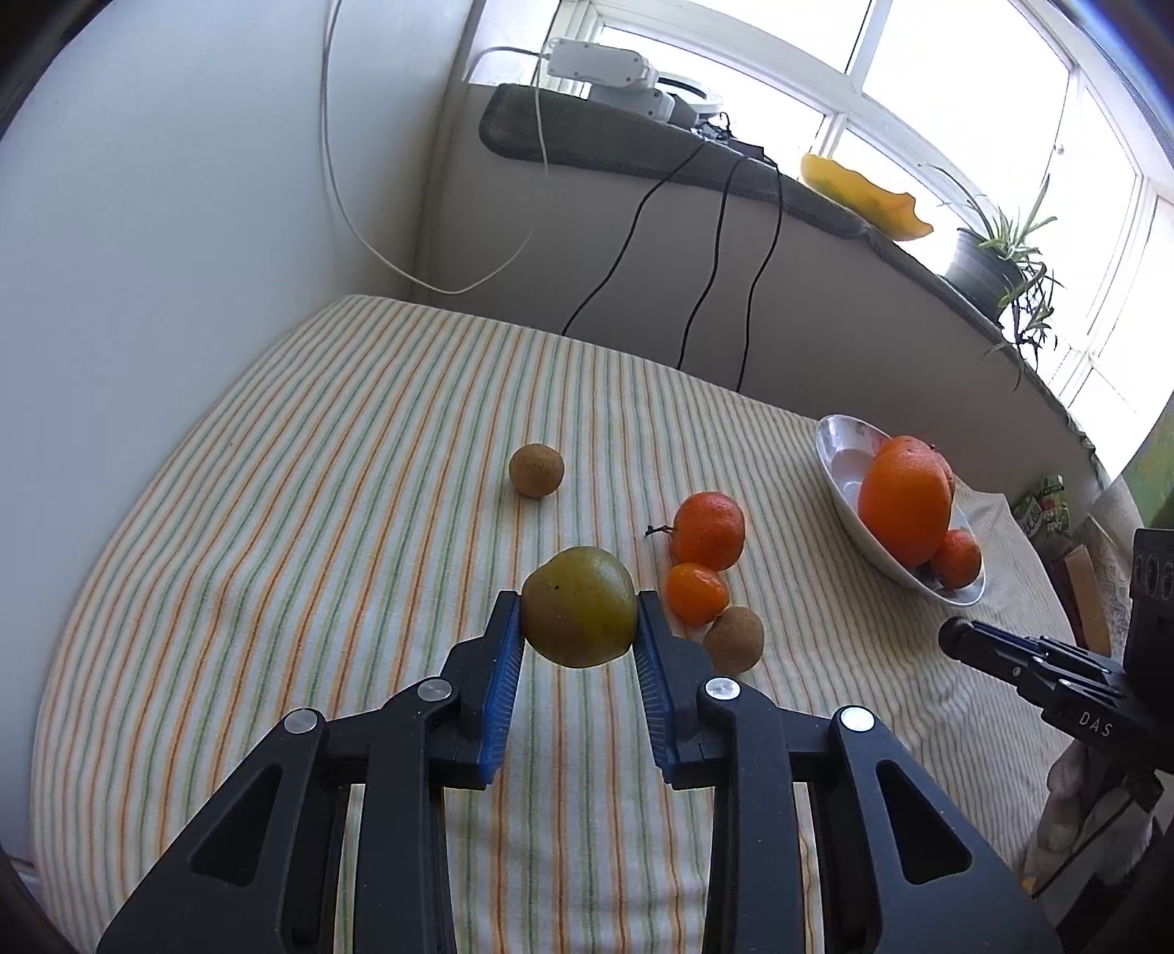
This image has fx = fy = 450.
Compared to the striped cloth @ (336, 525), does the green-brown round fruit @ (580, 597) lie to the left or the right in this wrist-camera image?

right

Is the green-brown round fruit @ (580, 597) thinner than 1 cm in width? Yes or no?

no

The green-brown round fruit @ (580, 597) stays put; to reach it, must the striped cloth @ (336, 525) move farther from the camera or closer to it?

closer

